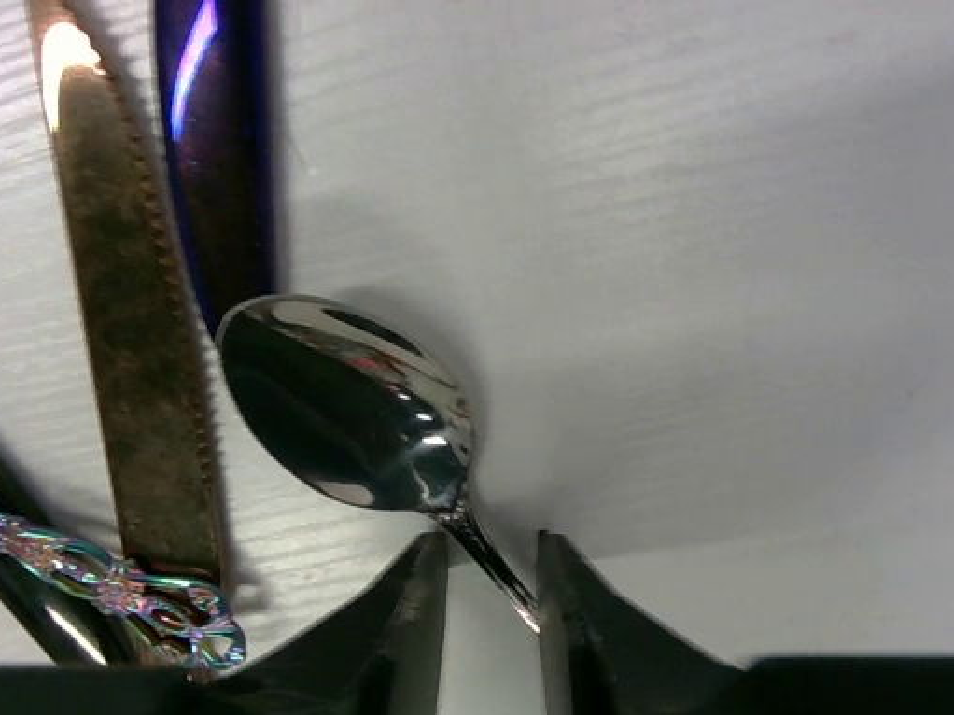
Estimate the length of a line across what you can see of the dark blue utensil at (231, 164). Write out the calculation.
True size ≈ 1.6 cm
Edges: (169, 167), (269, 163)
Size in the image = sqrt((269 - 169)^2 + (167 - 163)^2) = 100 px
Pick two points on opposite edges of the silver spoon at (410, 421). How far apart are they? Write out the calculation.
True size ≈ 2.8 cm
Edges: (358, 506), (443, 370)
Size in the image = sqrt((443 - 358)^2 + (506 - 370)^2) = 160 px
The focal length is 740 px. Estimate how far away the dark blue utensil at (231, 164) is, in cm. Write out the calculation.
Depth = focal length * true size / size in the image = 740 * 1.6 / 100 = 11.8 cm
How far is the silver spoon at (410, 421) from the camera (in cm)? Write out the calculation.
Depth = focal length * true size / size in the image = 740 * 2.8 / 160 = 12.9 cm
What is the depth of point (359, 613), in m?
0.098
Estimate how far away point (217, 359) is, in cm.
13.3
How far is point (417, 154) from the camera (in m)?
0.121
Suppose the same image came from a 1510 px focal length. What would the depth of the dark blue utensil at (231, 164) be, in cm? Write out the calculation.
Depth = focal length * true size / size in the image = 1510 * 1.6 / 100 = 24.2 cm
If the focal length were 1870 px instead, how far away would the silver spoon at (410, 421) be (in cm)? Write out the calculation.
Depth = focal length * true size / size in the image = 1870 * 2.8 / 160 = 32.7 cm
